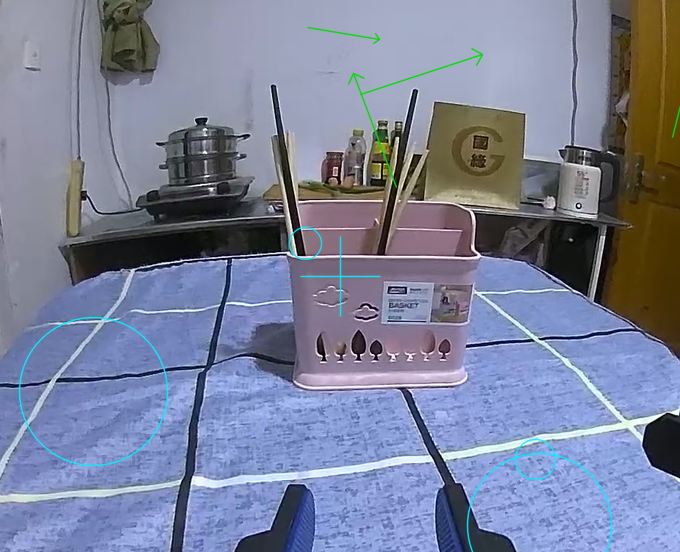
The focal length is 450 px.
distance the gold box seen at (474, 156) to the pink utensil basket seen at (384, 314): 1.07 meters
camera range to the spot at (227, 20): 1.53 meters
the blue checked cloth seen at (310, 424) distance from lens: 0.31 meters
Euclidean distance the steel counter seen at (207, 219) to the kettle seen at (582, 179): 1.15 meters
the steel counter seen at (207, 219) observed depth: 1.26 meters
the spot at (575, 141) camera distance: 1.69 meters
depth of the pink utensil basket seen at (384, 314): 0.34 meters
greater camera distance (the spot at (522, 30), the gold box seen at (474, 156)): the spot at (522, 30)
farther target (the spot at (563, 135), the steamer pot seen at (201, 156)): the spot at (563, 135)
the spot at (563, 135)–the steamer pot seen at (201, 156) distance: 1.41 meters
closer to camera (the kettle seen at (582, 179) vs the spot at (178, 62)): the kettle seen at (582, 179)
